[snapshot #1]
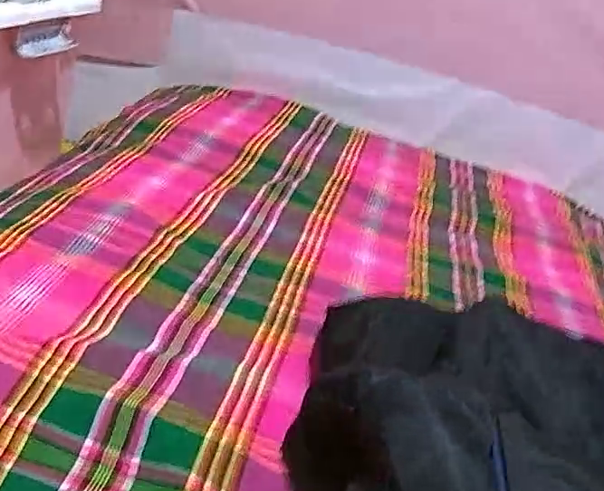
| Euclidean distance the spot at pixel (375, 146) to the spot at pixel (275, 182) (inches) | 11.7 |
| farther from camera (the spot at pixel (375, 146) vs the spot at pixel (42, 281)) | spot at pixel (375, 146) |
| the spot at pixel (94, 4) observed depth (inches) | 30.3 |
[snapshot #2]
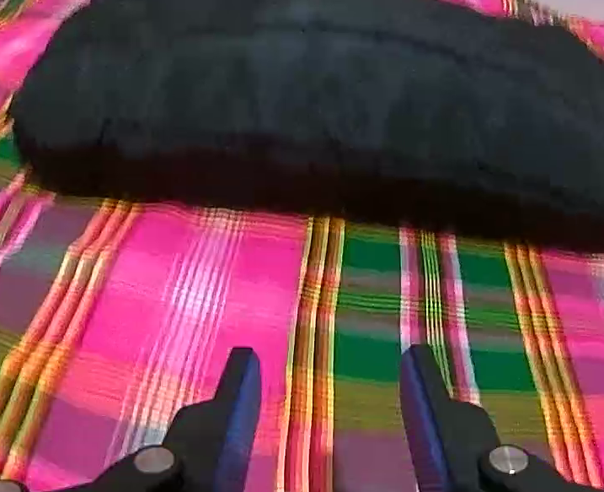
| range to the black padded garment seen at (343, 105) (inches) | 11.4 |
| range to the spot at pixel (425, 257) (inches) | 12.7 |
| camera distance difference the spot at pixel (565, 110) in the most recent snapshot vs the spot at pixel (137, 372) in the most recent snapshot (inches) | 3.2 |
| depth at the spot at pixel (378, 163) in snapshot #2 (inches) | 11.6 |
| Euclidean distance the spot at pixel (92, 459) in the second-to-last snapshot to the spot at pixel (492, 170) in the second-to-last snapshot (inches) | 36.9 |
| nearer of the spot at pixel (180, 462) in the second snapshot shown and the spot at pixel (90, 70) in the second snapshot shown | spot at pixel (180, 462) in the second snapshot shown |
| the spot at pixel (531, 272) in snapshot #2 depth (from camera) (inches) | 12.8 |
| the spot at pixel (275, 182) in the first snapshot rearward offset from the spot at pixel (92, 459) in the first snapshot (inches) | 17.9 |
